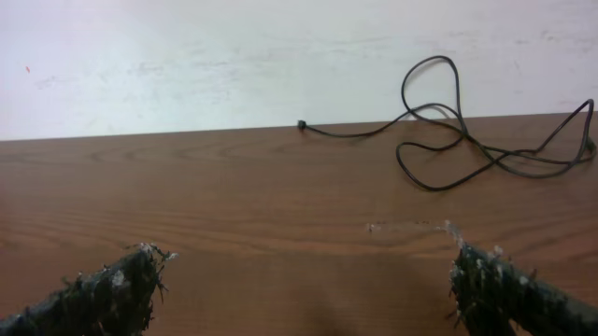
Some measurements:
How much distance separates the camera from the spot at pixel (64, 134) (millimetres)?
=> The depth is 737 millimetres.
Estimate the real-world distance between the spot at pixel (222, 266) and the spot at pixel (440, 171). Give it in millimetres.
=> The distance is about 321 millimetres.
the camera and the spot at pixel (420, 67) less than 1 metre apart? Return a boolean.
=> True
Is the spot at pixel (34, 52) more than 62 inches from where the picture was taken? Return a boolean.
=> False
